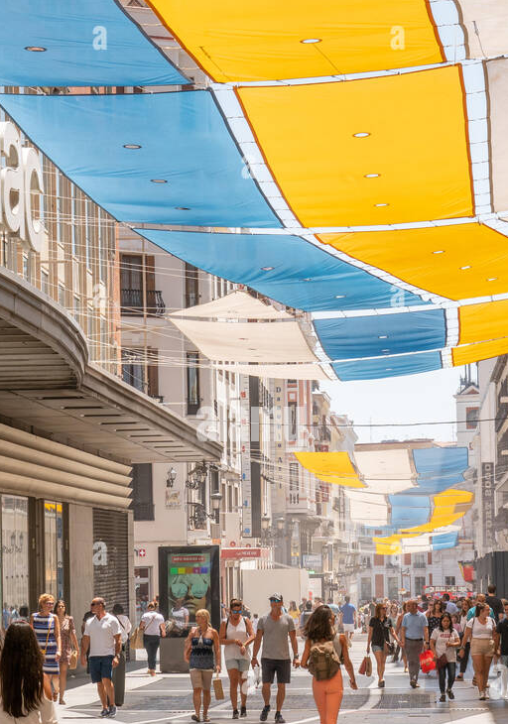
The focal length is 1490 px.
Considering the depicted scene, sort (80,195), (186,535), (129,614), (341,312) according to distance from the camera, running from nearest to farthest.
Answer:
(341,312)
(80,195)
(129,614)
(186,535)

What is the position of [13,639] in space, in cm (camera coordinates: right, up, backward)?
(-144, -166, -885)

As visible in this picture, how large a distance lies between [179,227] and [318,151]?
3.60 metres

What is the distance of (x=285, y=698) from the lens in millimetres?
23221

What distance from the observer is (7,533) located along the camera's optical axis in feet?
93.7

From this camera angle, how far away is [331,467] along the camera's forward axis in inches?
1695

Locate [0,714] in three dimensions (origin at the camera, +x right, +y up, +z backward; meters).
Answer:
(-1.50, -2.09, -8.73)

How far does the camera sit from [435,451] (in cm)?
4990

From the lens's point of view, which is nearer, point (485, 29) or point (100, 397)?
point (485, 29)

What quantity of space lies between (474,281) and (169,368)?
4721cm

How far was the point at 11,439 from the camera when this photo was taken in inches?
1090

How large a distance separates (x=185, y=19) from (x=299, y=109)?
213 centimetres

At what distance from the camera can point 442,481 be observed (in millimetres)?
57552

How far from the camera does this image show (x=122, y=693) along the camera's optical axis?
23.2 m

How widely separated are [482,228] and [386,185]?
6.69ft

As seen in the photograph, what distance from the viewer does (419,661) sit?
27037 mm

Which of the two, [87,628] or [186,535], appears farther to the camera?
[186,535]

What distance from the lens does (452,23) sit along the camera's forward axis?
36.6 feet

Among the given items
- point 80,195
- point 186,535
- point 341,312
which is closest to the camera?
point 341,312

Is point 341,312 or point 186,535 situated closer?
point 341,312

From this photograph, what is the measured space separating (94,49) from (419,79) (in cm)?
260

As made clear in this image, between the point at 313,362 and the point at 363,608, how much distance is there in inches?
1613

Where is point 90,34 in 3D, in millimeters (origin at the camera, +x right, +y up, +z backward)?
(-1243, 2488, -11587)
